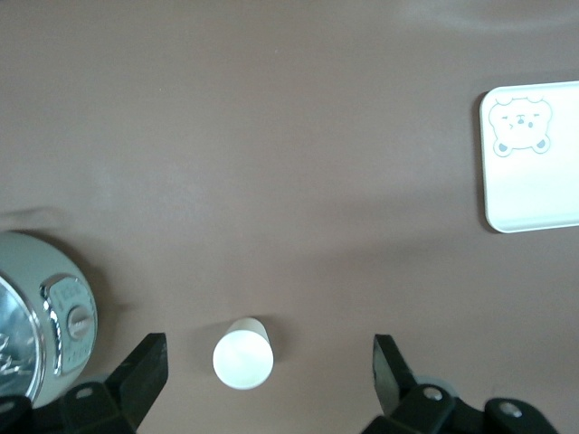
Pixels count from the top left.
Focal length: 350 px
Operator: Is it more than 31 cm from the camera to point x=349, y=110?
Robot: yep
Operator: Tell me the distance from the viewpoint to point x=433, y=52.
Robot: about 52.3 cm
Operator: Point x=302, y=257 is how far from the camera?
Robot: about 52.8 cm
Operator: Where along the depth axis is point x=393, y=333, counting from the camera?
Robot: about 54.4 cm
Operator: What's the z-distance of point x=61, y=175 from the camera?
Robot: about 49.8 cm
